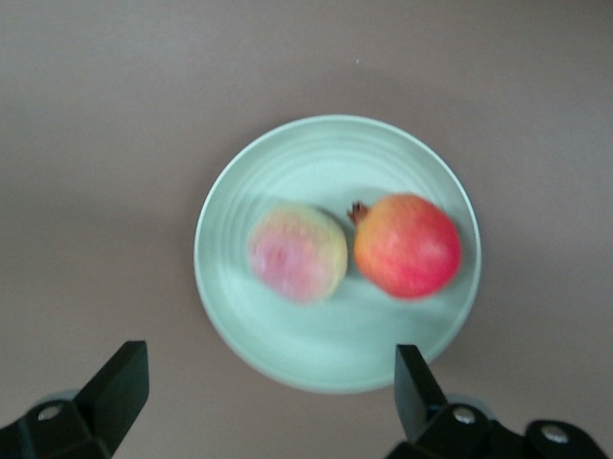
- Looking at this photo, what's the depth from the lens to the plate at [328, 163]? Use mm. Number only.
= 336
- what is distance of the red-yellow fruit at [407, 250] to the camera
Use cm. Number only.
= 28.6
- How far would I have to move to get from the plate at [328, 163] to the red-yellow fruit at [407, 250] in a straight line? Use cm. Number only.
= 9.6
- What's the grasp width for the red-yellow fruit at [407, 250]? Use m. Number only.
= 0.073
